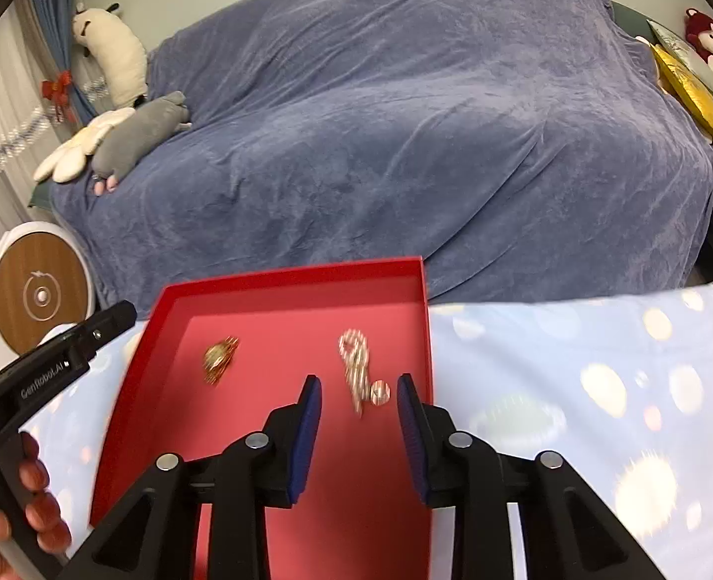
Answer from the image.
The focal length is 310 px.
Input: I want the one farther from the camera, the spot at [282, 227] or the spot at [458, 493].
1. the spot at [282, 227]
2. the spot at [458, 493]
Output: 1.
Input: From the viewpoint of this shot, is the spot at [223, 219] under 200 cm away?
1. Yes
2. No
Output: 1.
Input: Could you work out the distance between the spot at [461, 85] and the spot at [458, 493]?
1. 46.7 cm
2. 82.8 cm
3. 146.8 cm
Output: 2.
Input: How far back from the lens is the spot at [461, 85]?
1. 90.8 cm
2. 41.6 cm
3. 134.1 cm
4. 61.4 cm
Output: 4.
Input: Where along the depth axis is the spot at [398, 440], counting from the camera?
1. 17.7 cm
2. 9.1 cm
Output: 1.
